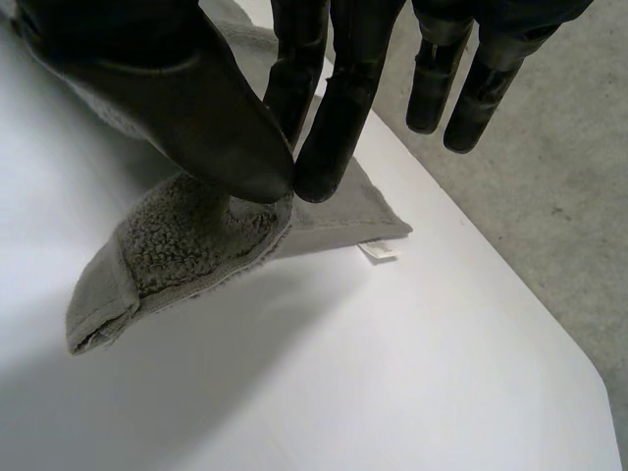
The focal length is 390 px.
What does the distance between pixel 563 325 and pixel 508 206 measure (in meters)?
0.205

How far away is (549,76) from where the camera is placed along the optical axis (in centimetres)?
53.4

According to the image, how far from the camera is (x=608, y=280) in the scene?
0.552m

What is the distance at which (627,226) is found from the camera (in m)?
0.527

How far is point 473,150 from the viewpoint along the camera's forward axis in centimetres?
61.0

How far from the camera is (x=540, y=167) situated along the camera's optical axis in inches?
22.27

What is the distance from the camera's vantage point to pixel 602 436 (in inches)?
18.19

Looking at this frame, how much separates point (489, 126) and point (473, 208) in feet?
0.429

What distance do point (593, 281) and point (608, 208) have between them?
109 millimetres

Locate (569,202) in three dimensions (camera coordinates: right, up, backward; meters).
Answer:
(0.376, 0.043, -0.556)

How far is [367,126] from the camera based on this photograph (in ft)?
2.015

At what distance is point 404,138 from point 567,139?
0.776 ft

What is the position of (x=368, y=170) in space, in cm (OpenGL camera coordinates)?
(7.8, 8.4, -52.3)

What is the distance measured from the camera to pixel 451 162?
0.631m

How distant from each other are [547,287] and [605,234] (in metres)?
0.113

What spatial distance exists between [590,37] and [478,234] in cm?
29.8

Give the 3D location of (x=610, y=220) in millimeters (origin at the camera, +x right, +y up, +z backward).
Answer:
(419, 17, -535)

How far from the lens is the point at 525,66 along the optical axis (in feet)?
1.793
